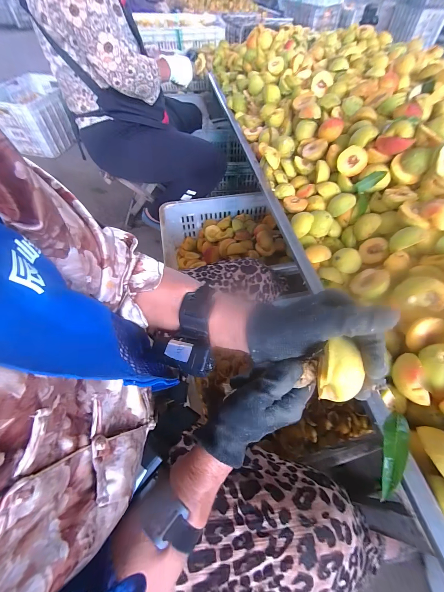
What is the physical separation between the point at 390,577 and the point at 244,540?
55.8cm

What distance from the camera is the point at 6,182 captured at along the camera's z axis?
14.6 centimetres

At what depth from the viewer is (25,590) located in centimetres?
12.2

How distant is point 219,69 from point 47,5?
0.783 m

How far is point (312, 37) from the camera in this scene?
1.002 metres

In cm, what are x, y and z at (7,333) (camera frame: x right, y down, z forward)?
(-11.1, 2.0, 13.1)

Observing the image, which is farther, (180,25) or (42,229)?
(180,25)

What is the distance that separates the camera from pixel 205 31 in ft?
4.243

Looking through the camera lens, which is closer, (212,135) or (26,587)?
(26,587)

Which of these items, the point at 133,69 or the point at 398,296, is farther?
the point at 133,69

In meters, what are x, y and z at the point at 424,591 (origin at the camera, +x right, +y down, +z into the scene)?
(0.435, 0.631, 0.480)

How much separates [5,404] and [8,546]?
0.079 meters

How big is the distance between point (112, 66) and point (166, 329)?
0.795 m

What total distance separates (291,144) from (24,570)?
79.3 centimetres

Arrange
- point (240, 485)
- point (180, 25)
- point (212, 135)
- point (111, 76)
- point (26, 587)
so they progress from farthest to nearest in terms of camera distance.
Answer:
1. point (180, 25)
2. point (212, 135)
3. point (111, 76)
4. point (240, 485)
5. point (26, 587)

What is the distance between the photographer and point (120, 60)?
26.37 inches

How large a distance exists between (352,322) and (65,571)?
249 millimetres

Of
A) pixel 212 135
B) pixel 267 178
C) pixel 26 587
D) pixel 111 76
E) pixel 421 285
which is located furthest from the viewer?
pixel 212 135

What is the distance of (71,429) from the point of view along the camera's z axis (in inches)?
6.93

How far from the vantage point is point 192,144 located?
34.74 inches

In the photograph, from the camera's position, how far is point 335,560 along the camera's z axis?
0.771 ft

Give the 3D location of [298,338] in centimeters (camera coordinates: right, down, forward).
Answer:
(7.4, 4.1, 22.1)

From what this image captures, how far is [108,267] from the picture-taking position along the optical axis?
0.782ft
